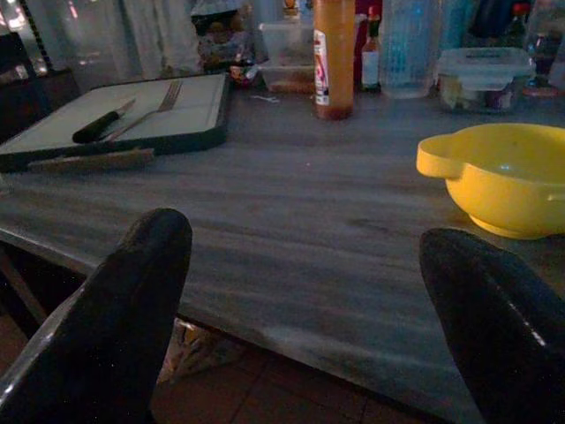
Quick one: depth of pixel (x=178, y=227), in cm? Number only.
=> 9.2
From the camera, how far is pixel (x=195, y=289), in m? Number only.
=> 0.231
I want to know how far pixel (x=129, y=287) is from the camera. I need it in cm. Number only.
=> 6.6
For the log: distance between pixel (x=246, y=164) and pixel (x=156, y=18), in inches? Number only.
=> 26.8
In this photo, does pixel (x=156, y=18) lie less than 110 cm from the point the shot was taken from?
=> Yes
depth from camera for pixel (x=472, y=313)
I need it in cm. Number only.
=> 7.6
